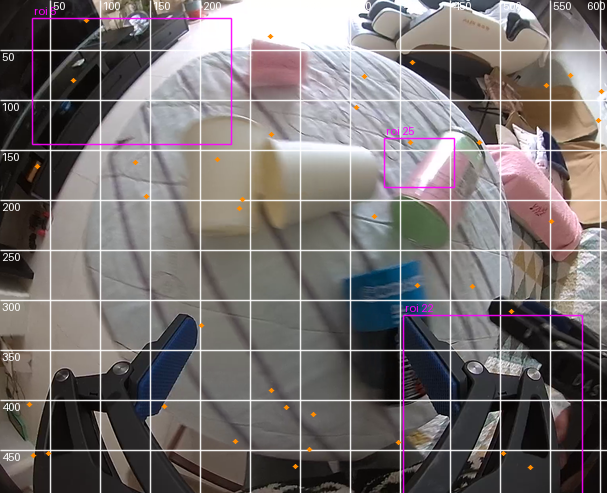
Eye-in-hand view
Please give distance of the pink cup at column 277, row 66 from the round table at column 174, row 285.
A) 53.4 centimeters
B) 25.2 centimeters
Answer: B
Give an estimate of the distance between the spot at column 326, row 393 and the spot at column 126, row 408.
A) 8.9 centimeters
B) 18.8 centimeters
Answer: B
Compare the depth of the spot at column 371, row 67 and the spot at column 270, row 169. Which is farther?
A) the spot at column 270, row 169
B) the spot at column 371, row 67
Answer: B
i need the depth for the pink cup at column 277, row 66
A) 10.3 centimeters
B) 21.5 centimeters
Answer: B
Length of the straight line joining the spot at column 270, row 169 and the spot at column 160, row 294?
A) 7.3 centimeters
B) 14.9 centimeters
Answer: B
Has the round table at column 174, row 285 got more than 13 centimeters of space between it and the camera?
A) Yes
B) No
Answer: A
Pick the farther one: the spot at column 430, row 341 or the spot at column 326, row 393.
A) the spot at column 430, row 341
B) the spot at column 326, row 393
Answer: B
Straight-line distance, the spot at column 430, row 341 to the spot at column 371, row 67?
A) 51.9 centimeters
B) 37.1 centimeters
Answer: B
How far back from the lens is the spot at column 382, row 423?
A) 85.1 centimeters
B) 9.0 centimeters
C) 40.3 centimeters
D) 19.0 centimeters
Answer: D
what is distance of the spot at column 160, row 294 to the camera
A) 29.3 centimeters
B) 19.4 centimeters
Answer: B
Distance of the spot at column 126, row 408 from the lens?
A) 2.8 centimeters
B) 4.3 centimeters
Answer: B
